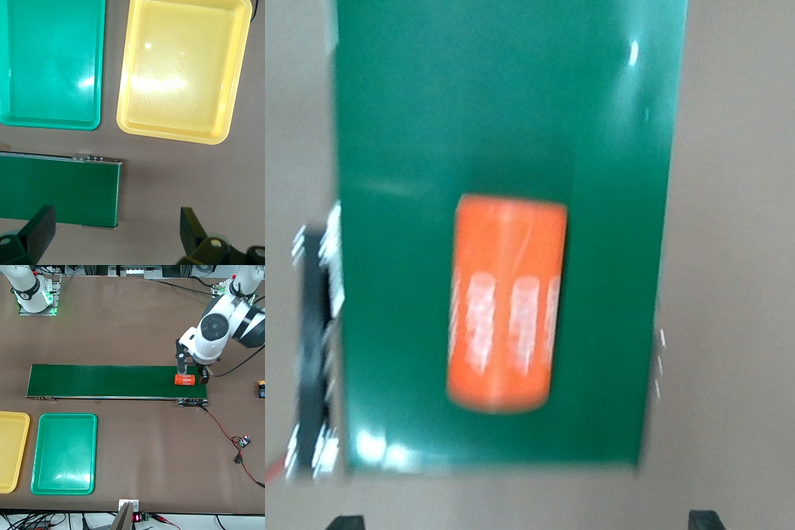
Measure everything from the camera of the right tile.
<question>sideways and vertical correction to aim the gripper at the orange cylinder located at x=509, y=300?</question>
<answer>Left 15 mm, then up 63 mm</answer>
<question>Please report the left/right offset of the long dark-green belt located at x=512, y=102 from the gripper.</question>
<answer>Left 13 mm</answer>
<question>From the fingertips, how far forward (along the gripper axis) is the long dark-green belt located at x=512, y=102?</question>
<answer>Approximately 86 mm</answer>
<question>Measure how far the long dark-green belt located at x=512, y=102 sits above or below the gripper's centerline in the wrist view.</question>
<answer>Up 150 mm</answer>
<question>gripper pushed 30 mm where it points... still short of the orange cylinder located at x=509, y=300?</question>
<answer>Yes</answer>
